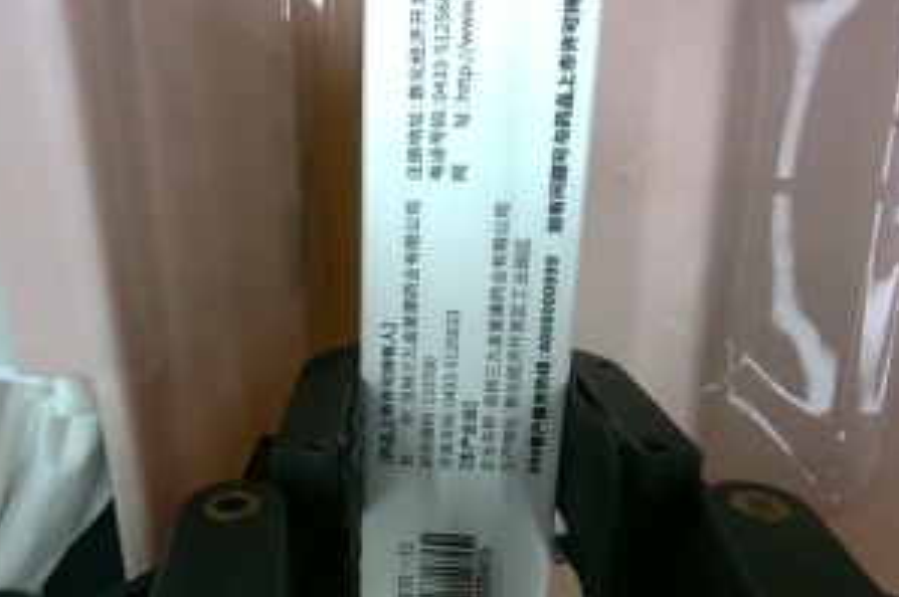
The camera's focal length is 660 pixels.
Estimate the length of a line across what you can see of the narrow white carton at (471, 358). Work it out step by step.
Real size: about 2.5 cm
Endpoints: (362, 355), (567, 361)
Size in the image = sqrt((567 - 362)^2 + (361 - 355)^2) = 205 px
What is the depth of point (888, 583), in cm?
19.4
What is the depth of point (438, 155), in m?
0.074
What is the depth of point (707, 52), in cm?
15.9
